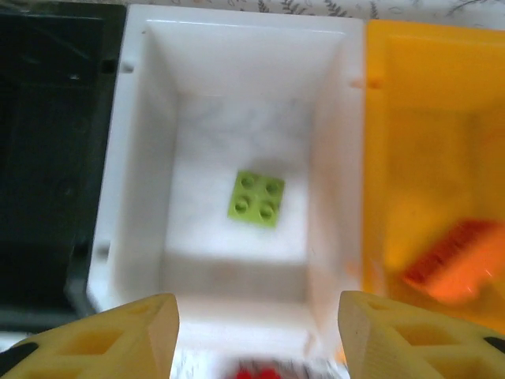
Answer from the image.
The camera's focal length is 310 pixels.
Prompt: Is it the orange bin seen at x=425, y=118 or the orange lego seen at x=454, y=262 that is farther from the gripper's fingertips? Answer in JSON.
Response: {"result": "orange bin"}

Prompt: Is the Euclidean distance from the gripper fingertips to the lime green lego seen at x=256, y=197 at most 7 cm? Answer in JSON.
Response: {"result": false}

